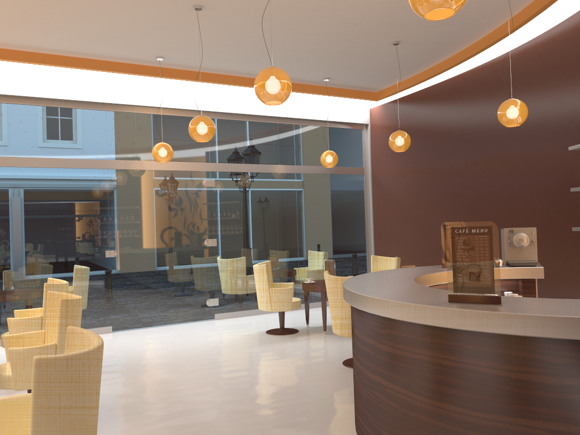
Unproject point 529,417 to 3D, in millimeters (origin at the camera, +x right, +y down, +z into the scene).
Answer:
(1077, 901, 2261)

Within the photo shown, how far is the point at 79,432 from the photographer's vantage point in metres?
2.26

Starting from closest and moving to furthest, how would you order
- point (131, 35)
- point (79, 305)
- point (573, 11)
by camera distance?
point (79, 305)
point (573, 11)
point (131, 35)

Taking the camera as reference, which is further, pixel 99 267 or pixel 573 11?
pixel 99 267

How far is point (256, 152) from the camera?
887cm

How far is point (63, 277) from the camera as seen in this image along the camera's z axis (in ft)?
24.1

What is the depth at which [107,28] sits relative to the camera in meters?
6.08

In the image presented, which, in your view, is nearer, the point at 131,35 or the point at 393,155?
the point at 131,35

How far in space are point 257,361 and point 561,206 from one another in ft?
13.2

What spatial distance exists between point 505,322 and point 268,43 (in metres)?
5.46

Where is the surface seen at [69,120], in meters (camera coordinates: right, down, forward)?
(-3.28, -1.44, 7.47)

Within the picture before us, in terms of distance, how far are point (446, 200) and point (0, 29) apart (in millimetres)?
6664

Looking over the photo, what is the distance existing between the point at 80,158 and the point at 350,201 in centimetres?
491

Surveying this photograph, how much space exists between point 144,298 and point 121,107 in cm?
300

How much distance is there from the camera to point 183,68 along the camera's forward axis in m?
7.68

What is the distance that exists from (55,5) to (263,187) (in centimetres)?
441

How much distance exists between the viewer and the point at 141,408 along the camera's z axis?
4.34 metres

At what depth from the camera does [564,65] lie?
5828 mm

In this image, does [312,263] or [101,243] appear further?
[312,263]

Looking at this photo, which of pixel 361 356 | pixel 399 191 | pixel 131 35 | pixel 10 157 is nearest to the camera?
pixel 361 356

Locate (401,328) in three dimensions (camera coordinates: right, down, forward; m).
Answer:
(0.61, 0.61, 2.75)

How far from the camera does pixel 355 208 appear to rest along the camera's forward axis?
982 centimetres

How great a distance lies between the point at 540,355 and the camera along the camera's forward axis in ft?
7.35
